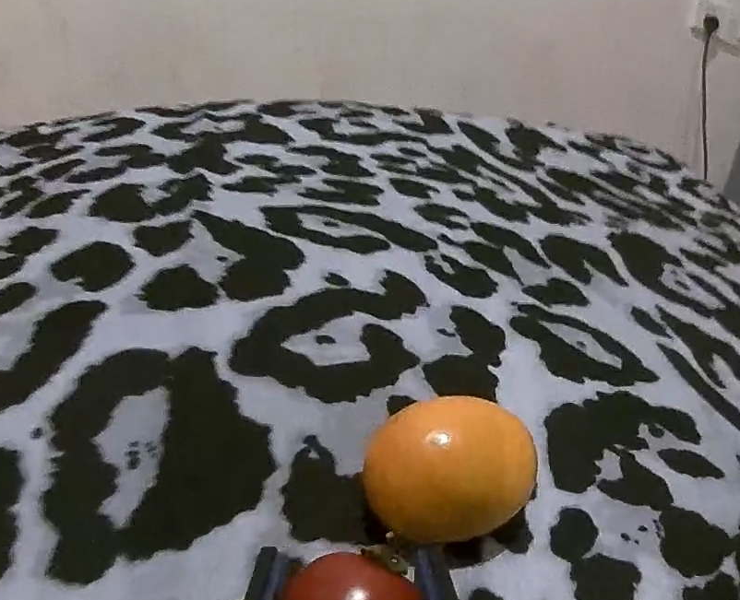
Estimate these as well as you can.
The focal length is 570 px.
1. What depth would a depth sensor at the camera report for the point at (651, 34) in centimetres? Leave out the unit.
100.1
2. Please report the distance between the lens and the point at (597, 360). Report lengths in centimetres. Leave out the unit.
20.0
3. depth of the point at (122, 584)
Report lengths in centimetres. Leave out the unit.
11.6
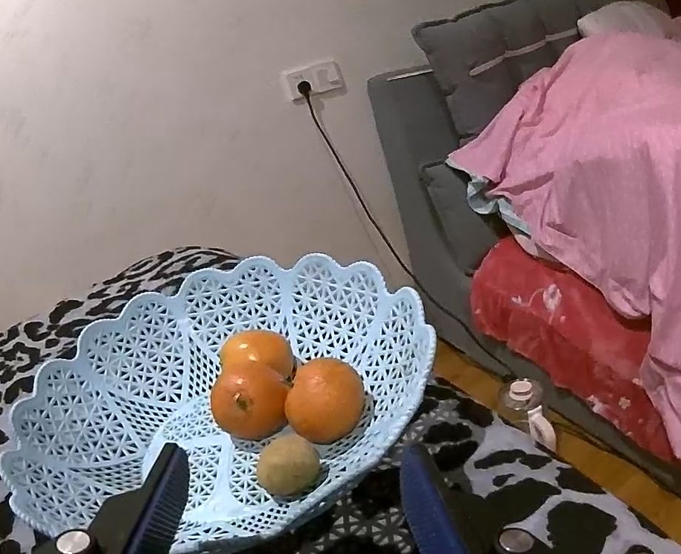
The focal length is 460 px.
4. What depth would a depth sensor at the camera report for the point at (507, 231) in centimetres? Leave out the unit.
119.3
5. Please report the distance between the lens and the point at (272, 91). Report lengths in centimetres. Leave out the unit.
121.2
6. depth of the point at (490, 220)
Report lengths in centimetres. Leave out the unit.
120.6
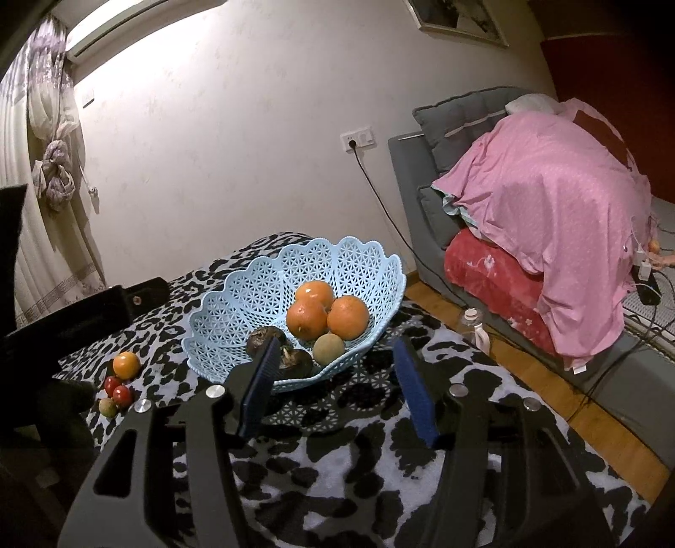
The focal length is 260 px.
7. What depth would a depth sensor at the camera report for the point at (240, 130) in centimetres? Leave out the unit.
102.1
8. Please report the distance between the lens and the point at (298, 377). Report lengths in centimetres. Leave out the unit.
18.7
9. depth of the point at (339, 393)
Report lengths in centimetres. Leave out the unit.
18.5
